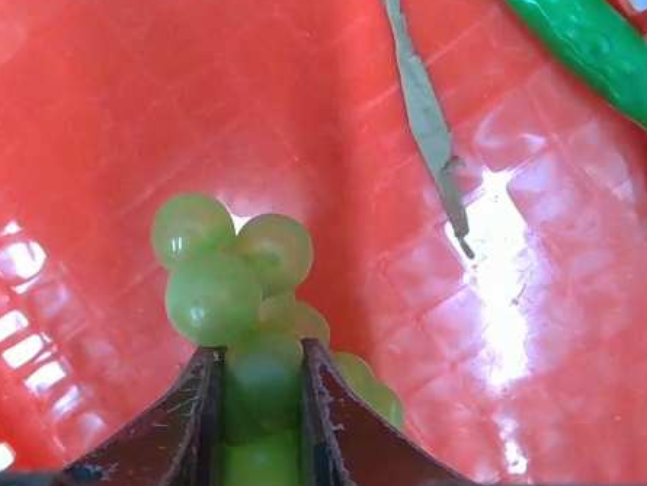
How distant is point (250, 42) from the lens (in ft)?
0.688

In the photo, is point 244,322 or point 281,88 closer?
point 244,322

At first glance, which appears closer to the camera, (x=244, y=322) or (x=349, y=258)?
(x=244, y=322)

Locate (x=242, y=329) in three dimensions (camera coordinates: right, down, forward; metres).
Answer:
(-0.018, 0.019, 0.134)

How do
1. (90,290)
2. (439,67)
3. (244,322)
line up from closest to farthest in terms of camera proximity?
1. (244,322)
2. (439,67)
3. (90,290)

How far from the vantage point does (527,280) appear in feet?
0.704

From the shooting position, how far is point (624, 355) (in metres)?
0.216

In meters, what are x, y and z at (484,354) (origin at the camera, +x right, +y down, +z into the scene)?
(0.055, 0.039, 0.220)

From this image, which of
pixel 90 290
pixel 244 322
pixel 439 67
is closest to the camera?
pixel 244 322

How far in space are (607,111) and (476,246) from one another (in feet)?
0.190

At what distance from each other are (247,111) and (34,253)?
9.7cm

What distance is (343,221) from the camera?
0.217 meters

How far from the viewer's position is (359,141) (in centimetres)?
21.2

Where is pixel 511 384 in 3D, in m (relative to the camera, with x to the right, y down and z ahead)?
(0.065, 0.049, 0.221)

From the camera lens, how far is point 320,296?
8.73 inches

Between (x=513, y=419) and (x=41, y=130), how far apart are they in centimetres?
19.7

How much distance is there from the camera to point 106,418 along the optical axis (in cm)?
23.7

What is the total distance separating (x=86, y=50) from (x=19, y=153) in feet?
0.148

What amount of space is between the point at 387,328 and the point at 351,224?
0.126 ft

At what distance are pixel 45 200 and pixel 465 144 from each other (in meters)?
0.150

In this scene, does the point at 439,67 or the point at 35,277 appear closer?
the point at 439,67

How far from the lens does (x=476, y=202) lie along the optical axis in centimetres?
21.2

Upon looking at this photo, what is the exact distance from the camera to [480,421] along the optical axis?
0.224 m
